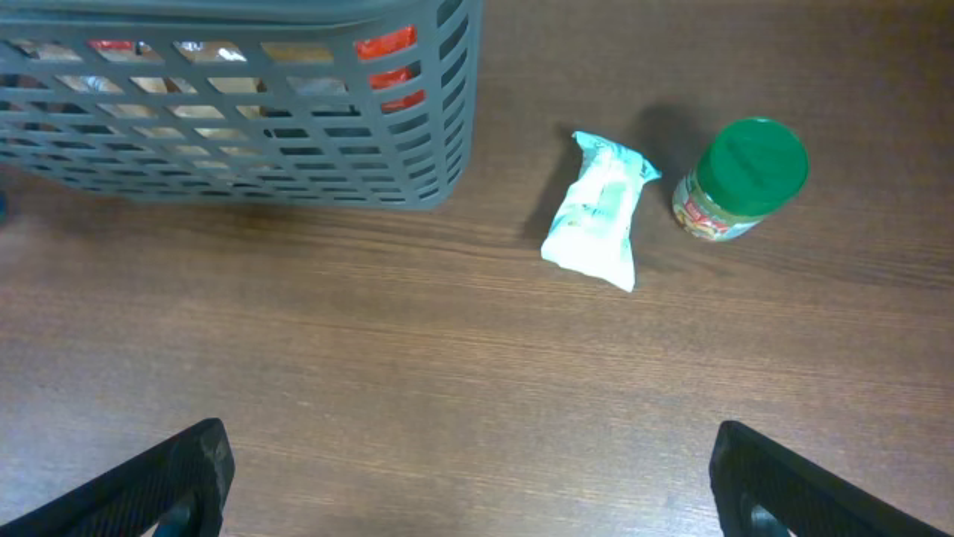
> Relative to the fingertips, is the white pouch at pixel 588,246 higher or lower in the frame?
In the frame, the white pouch at pixel 588,246 appears higher than the fingertips.
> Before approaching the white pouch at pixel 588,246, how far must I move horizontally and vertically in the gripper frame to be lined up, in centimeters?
It's 8.6 cm right and 6.8 cm down in the gripper's frame.
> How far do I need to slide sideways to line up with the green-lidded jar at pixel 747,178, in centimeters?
Something like 18.6 cm right.
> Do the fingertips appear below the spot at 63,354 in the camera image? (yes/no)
Yes.
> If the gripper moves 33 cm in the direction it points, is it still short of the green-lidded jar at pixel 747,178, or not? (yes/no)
No
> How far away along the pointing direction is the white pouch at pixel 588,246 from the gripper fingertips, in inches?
About 10.7 in along the axis.
